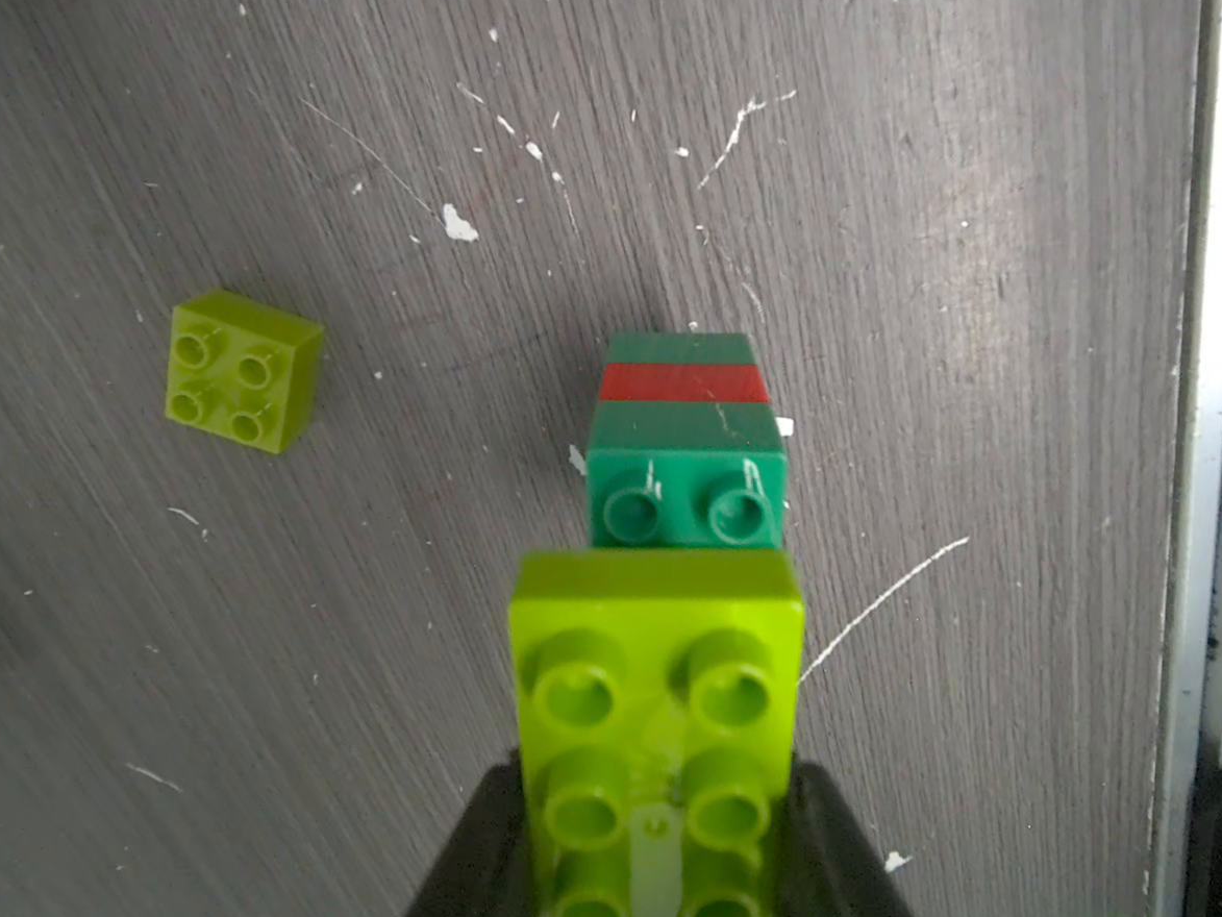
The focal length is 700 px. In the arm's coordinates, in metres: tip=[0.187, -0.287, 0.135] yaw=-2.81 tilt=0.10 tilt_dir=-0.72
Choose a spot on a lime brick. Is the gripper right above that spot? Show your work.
Lime brick: pixel (656, 678)
Spot straight below the gripper: (643, 808)
Offset right in the picture ≈ 0.002 m
Offset up in the picture ≈ 0.033 m
Picture right, in the arm's axes = (cos(yaw), sin(yaw)) = (cos(-2.81), sin(-2.81)) = (-0.946, -0.326)
Picture up, in the arm's axes = (-sin(yaw), cos(yaw)) = (0.326, -0.946)
Move = offset right * picture right + offset up * picture up = 0.002 * (-0.946, -0.326) + 0.033 * (0.326, -0.946) = (0.009, -0.032) m
Target = tip + move = (0.187, -0.287) + (0.009, -0.032) = (0.196, -0.319) m
Length of the move = sqrt(0.009^2 + (-0.032)^2) = 0.033 m
Lined up (within 0.02 m)? 0.033 >= 0.02, so no
